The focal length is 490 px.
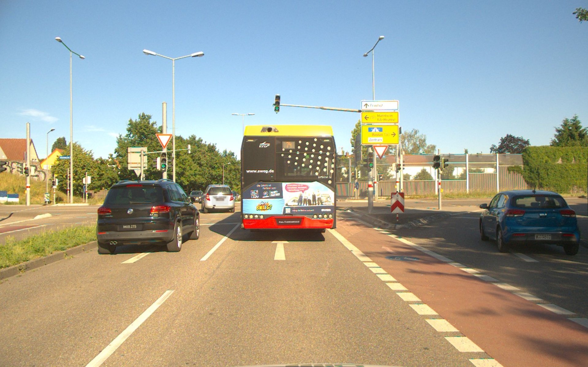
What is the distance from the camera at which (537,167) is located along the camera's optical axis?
200ft

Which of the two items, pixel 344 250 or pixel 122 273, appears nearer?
pixel 122 273

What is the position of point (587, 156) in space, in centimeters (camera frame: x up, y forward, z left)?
(287, 6217, -3632)

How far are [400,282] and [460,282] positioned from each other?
0.98 metres

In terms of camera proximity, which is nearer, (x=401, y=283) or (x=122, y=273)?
(x=401, y=283)

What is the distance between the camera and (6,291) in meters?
7.65

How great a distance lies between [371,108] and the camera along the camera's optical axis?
26195mm

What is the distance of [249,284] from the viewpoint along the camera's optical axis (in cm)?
767

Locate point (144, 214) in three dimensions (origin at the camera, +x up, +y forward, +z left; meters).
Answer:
(-0.71, 10.79, 3.38)

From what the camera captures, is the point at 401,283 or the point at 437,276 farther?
the point at 437,276

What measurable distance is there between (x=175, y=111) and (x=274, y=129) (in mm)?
16783

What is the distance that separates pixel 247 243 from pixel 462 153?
53.0m

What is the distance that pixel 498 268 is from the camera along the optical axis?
376 inches

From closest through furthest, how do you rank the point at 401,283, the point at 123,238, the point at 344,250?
1. the point at 401,283
2. the point at 123,238
3. the point at 344,250

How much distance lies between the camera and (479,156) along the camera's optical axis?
201 feet

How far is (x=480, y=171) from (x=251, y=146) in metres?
53.8

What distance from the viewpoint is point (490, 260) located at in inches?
412

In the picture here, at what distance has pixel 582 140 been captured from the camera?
66368 mm

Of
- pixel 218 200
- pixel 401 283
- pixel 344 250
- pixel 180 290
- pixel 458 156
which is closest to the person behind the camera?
pixel 180 290

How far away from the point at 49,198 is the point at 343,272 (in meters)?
59.4

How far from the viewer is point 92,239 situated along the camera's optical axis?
515 inches

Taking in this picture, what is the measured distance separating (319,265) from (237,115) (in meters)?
43.1

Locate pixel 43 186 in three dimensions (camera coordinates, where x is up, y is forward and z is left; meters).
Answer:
(-0.72, 62.29, 32.18)
